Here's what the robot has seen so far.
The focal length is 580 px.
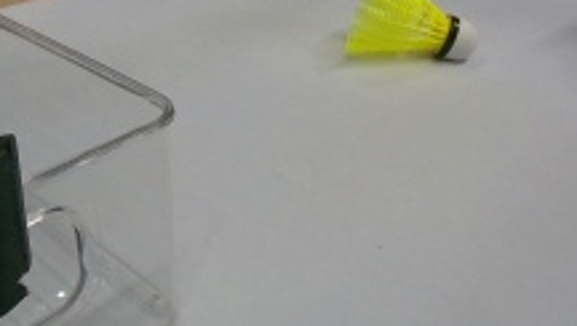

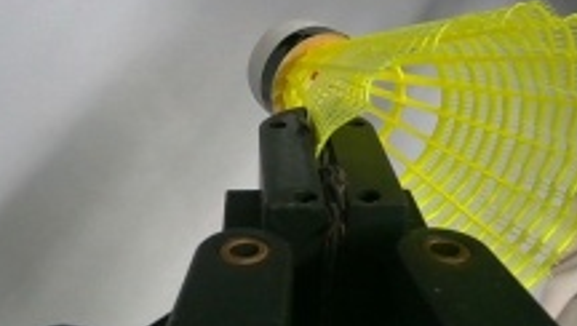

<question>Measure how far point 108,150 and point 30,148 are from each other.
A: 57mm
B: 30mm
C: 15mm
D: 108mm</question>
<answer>B</answer>
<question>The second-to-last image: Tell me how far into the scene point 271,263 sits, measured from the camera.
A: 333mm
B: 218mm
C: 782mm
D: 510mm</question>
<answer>B</answer>
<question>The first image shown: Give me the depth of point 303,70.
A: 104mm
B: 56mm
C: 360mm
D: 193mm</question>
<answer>C</answer>
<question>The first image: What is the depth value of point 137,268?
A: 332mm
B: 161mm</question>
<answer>B</answer>
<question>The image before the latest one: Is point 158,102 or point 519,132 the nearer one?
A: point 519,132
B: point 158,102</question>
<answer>B</answer>
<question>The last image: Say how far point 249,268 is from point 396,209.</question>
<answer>24mm</answer>
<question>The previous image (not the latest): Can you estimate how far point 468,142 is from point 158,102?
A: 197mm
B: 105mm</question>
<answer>A</answer>
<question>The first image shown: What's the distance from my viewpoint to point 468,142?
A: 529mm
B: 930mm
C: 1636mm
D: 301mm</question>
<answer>D</answer>
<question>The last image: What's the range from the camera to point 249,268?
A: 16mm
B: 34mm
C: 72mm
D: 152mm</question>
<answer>C</answer>
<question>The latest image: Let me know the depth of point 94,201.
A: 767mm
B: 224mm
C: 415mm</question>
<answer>B</answer>
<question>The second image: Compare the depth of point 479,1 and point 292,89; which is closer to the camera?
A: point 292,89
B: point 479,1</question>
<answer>A</answer>
